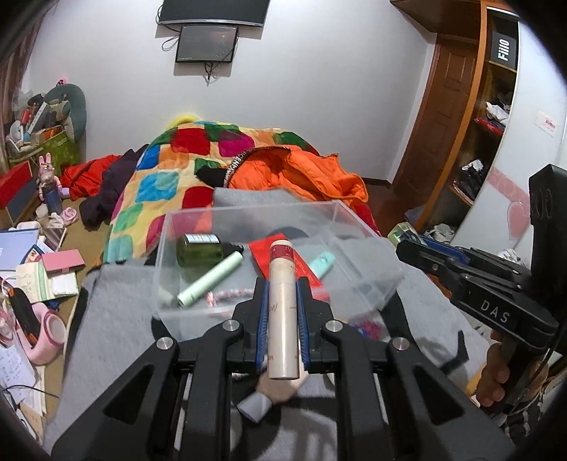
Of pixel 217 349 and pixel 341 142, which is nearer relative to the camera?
pixel 217 349

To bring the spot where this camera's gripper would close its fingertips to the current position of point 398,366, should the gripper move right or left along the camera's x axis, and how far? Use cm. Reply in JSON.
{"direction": "right", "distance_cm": 3.8}

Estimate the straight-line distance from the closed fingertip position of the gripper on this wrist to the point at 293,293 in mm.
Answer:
24

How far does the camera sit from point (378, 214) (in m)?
1.84

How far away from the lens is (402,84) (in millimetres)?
1596

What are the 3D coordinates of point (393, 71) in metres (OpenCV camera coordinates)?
(1.051, -1.516, 1.487)

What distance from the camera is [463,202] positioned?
3.891 ft

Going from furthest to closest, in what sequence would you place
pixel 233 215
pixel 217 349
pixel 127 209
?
pixel 127 209
pixel 233 215
pixel 217 349

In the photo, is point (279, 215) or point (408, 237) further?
point (279, 215)

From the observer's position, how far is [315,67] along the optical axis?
136.6 cm

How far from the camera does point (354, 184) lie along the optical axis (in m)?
0.62

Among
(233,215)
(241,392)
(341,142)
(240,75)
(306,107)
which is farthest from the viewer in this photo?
(341,142)

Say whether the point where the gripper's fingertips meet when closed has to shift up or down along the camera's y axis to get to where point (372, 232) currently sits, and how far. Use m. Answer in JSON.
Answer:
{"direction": "up", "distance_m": 0.030}

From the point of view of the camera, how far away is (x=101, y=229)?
23.18 inches

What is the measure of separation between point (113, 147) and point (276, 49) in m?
1.47

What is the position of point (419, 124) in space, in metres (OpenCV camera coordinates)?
(1.435, -1.109, 1.783)

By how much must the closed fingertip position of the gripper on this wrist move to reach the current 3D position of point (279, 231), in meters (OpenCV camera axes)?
(-0.007, -0.032, 0.195)

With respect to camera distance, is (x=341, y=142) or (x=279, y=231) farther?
(x=341, y=142)

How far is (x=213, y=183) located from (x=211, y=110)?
114.7 cm

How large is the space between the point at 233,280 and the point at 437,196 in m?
1.42

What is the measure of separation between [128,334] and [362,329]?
26.6 cm

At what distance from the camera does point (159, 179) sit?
56.3cm

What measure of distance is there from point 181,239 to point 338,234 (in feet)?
0.77

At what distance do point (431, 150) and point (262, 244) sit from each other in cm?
220.0

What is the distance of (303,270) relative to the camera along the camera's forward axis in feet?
0.87

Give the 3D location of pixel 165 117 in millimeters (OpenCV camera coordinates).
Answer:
(-880, -827, 1294)

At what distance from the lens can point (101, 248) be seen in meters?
0.53
